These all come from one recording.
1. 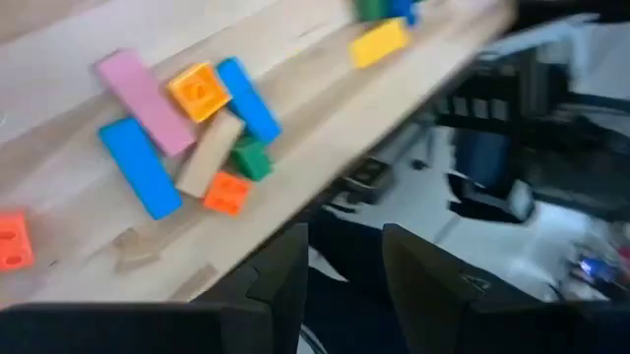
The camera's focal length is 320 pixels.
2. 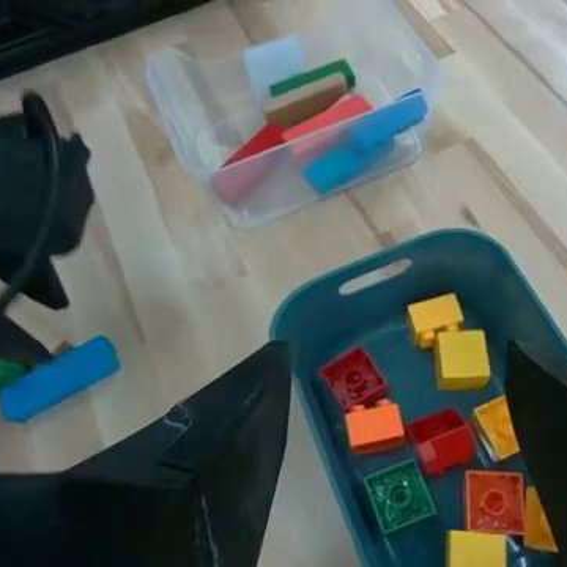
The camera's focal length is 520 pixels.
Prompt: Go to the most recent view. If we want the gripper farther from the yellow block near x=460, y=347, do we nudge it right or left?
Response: left

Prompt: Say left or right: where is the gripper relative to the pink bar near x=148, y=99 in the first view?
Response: right

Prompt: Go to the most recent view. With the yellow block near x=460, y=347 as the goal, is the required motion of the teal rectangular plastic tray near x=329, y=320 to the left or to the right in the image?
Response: right

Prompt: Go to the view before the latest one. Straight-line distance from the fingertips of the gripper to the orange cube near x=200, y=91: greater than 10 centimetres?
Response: Yes

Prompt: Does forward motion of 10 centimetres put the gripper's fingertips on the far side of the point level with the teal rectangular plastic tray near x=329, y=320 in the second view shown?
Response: No

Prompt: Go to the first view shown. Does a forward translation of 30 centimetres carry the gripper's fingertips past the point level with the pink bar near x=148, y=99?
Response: Yes

